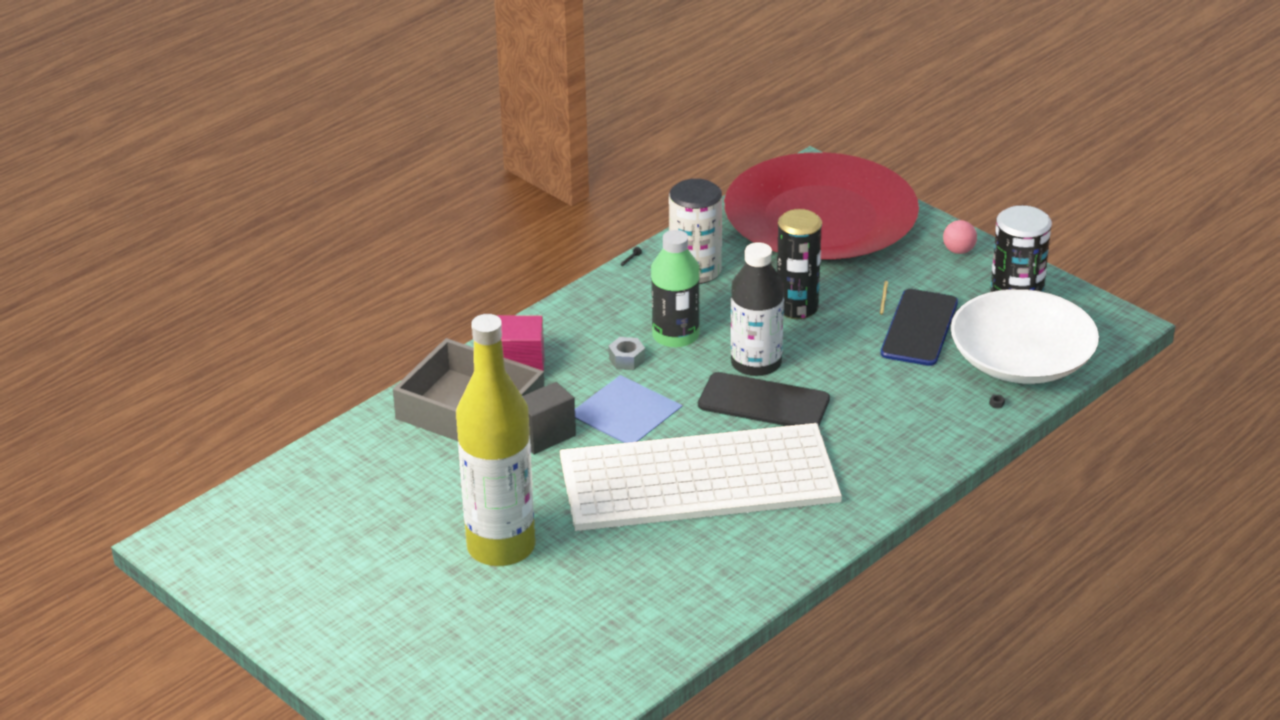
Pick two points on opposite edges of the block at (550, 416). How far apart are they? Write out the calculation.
True size ≈ 6.8 cm
Opposite edges: (546, 386), (555, 444)
Apparent size = √((555 - 546)² + (444 - 386)²) = 59 px
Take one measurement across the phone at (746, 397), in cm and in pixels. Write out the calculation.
True size ≈ 14.7 cm
Opposite edges: (703, 389), (824, 412)
Apparent size = √((824 - 703)² + (412 - 389)²) = 123 px
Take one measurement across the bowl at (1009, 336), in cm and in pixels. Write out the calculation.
True size ≈ 17.2 cm
Opposite edges: (953, 336), (1097, 336)
Apparent size = 1097 - 953 = 144 px
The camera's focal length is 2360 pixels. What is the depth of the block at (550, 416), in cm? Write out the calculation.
Distance from the camera = focal length × true size / apparent size = 2360 × 6.8 / 59 = 272.0 cm
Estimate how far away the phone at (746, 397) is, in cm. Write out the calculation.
Distance from the camera = focal length × true size / apparent size = 2360 × 14.7 / 123 = 282.0 cm
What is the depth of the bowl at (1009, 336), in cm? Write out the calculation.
Distance from the camera = focal length × true size / apparent size = 2360 × 17.2 / 144 = 281.9 cm
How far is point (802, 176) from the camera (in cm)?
317.5
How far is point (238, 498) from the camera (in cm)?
267.1
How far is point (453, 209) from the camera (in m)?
4.49
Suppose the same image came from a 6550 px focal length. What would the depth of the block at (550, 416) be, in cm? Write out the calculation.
Distance from the camera = focal length × true size / apparent size = 6550 × 6.8 / 59 = 754.9 cm
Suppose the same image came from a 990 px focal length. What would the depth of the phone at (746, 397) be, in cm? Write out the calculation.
Distance from the camera = focal length × true size / apparent size = 990 × 14.7 / 123 = 118.3 cm
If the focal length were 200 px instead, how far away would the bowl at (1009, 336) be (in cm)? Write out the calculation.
Distance from the camera = focal length × true size / apparent size = 200 × 17.2 / 144 = 23.9 cm
